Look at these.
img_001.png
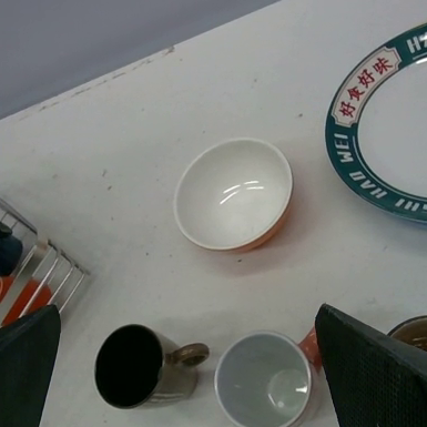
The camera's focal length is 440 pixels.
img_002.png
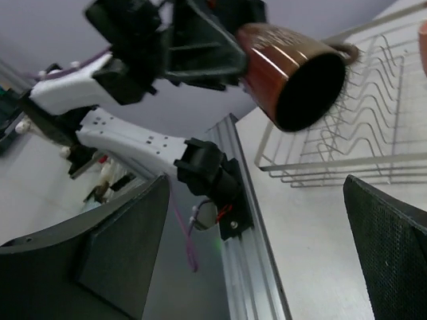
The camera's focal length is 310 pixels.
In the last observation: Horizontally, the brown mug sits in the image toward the right.
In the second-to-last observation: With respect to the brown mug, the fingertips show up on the right side of the frame.
